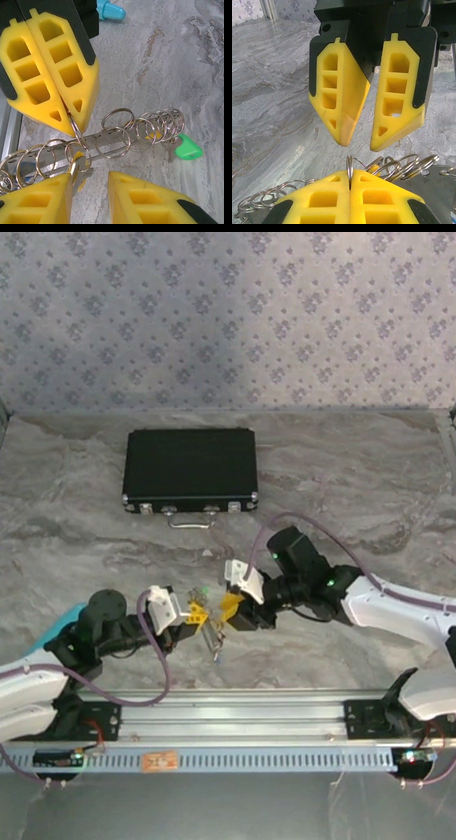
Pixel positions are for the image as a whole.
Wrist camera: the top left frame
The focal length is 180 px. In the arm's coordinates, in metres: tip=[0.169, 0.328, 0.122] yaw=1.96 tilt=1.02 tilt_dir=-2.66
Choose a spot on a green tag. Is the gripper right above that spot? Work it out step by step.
Green tag: pixel (188, 150)
Going straight down, the gripper lands at: (106, 204)
Offset right in the picture ≈ 0.084 m
Offset up in the picture ≈ 0.042 m
Picture right, in the arm's axes = (cos(yaw), sin(yaw)) = (cos(1.96), sin(1.96)) = (-0.379, 0.925)
Picture up, in the arm's axes = (-sin(yaw), cos(yaw)) = (-0.925, -0.379)
Move = offset right × picture right + offset up × picture up = 0.084 × (-0.379, 0.925) + 0.042 × (-0.925, -0.379) = (-0.071, 0.062) m
New position = tip + move = (0.169, 0.328) + (-0.071, 0.062) = (0.098, 0.390) m
Distance to move = √((-0.071)² + 0.062²) = 0.094 m
Lined up (within 0.02 m)? 0.094 ≥ 0.02, so no
